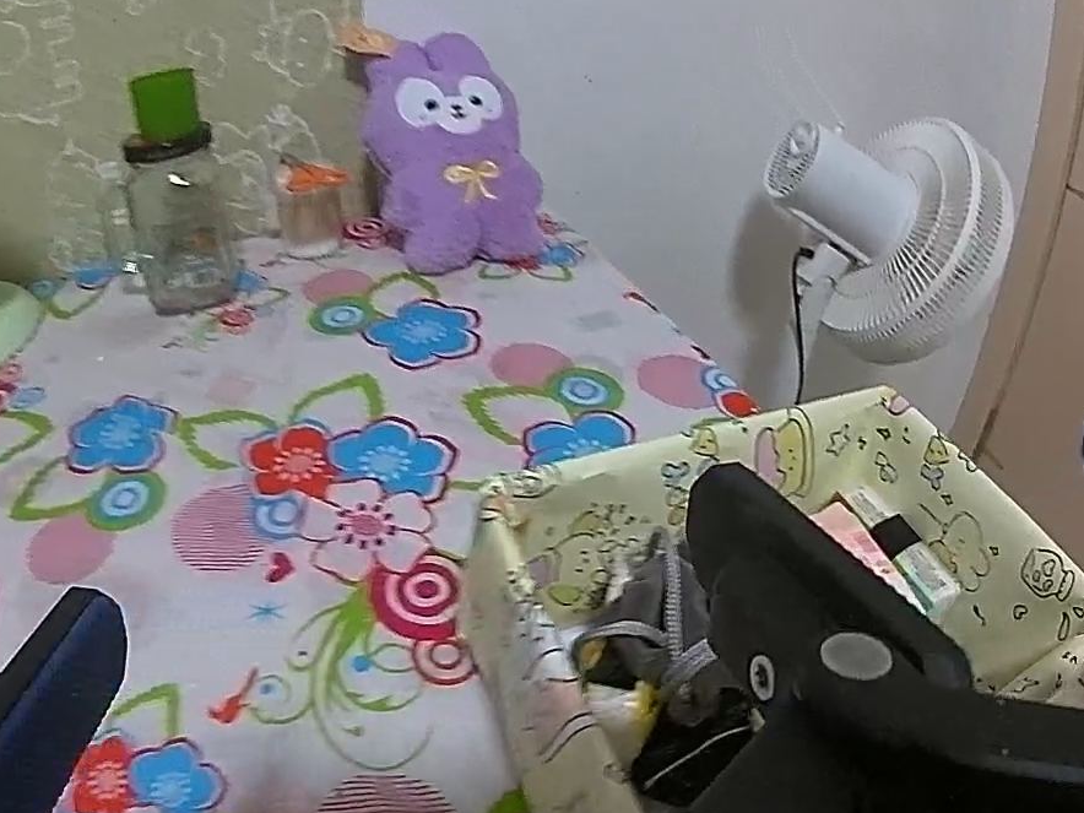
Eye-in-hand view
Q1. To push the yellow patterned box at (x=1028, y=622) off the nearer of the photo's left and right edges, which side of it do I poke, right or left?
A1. Left

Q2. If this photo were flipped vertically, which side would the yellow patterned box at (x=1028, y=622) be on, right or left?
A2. Right

